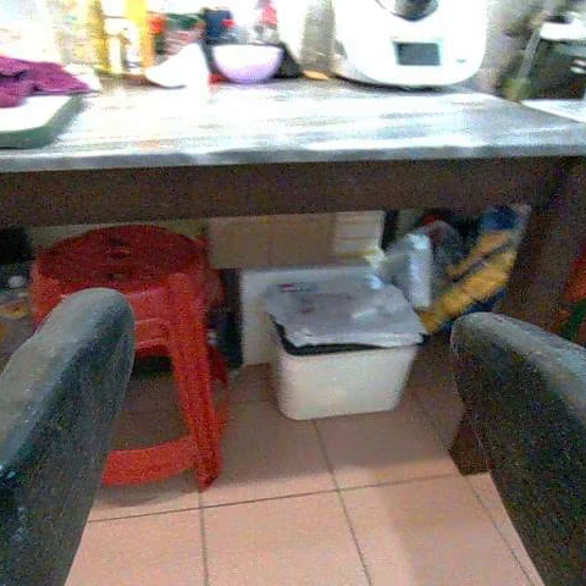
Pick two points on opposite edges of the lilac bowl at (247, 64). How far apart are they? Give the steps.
Real size ≈ 12.8 cm
Opposite edges: (215, 64), (280, 64)
Apparent size = 280 − 215 = 65 px
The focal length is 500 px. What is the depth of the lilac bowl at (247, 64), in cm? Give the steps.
Depth = focal length × real size / apparent size = 500 × 12.8 / 65 = 98.5 cm
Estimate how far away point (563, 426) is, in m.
0.067
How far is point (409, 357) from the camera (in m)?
1.072
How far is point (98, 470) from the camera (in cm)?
8.4
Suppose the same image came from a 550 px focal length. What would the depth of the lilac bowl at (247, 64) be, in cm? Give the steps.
Depth = focal length × real size / apparent size = 550 × 12.8 / 65 = 108.3 cm
